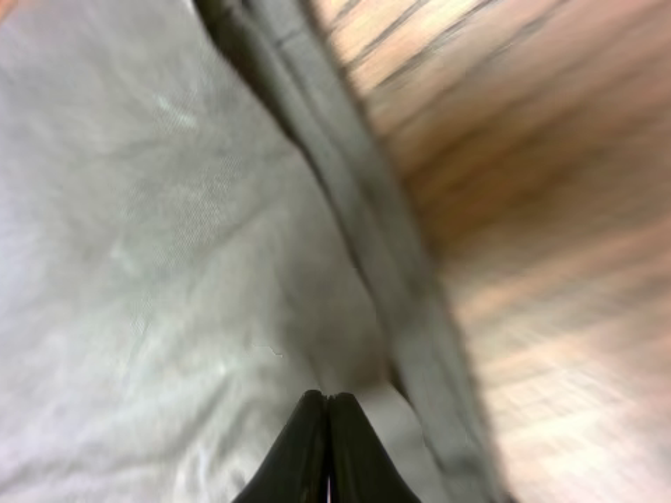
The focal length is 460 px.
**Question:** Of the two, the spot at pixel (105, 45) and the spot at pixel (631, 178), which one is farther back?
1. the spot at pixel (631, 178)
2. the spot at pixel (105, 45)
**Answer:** 2.

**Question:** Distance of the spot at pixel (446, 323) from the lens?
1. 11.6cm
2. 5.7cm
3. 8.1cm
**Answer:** 1.

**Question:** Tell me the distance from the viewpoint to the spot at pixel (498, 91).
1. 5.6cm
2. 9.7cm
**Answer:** 2.

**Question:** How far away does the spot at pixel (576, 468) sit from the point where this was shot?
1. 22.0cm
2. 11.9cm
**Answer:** 2.

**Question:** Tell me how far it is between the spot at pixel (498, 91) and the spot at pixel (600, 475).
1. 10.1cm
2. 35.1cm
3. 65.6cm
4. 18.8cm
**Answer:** 1.

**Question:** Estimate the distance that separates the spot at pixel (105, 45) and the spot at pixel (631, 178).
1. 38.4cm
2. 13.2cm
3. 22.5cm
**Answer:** 2.

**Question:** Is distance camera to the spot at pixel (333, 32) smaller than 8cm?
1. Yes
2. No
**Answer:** 2.

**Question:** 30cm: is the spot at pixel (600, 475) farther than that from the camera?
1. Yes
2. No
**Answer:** 2.

